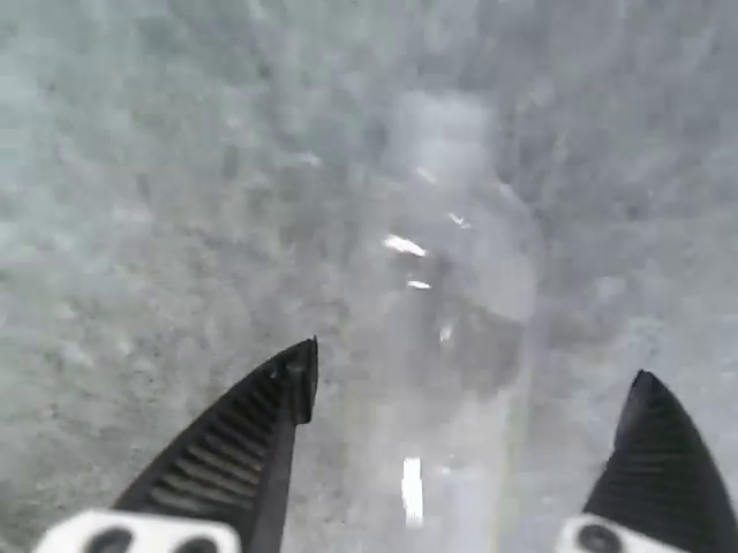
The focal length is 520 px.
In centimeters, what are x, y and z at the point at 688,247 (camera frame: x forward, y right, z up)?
(14.2, 8.4, 0.8)

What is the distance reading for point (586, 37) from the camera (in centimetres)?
11.9

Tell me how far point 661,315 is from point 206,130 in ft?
0.432

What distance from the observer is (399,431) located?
158 millimetres

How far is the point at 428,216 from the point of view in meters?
0.133

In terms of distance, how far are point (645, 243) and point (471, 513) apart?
0.334ft

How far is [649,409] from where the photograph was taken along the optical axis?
0.104 meters

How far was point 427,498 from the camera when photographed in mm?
169

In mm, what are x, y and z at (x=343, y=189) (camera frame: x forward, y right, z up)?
(128, -9, 22)

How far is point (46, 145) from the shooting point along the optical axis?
12.1 cm

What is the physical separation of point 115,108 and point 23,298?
57mm

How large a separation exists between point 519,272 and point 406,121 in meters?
0.051

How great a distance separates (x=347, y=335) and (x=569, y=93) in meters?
0.083

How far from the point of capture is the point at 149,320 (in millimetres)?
139

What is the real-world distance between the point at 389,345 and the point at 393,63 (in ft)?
0.240

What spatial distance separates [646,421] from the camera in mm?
101

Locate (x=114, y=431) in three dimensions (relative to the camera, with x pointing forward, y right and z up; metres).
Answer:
(0.152, -0.077, -0.045)

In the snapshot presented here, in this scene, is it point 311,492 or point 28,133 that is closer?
point 28,133

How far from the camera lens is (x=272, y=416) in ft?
0.348

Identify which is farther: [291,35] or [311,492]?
[311,492]
